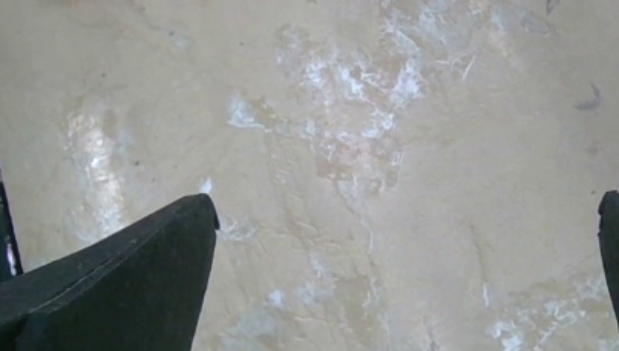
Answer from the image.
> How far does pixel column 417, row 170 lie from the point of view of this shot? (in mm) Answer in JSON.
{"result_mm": 379}
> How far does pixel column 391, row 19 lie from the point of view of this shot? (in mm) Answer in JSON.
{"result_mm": 412}
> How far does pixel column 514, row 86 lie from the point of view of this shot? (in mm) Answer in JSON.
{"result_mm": 386}
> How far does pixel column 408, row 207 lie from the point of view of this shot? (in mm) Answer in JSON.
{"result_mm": 373}
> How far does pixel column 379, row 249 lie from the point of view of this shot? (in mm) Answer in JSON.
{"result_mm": 369}
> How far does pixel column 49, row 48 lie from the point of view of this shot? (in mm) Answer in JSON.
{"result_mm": 441}
